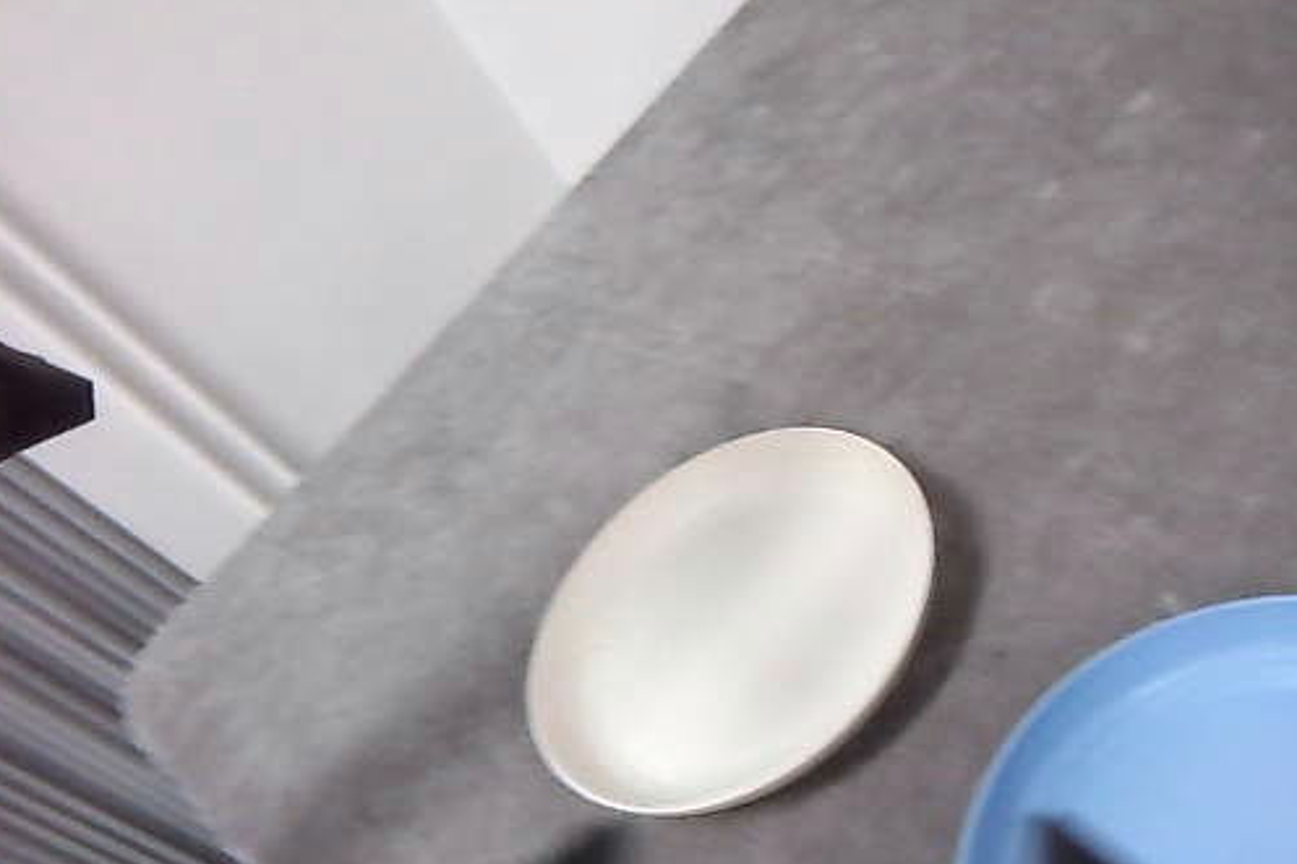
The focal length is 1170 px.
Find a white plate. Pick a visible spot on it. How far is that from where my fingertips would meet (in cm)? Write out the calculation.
Where the fingertips would meet: at (831, 856), depth ~ 12.3 cm
White plate: at (734, 622), depth ~ 52.7 cm
Forward = object depth - fingertip depth = 52.7 - 12.3 = 40.4 cm
Right of the fingertips ~ -4.0 cm
Down from the fingertips ~ -0.8 cm
Straight-line distance = sqrt(forward**2 + right**2 + down**2) = sqrt(40.4**2 + (-4.0)**2 + (-0.8)**2) = 40.6 cm
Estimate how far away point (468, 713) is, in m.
0.585
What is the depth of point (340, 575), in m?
0.706
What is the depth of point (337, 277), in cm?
135.7
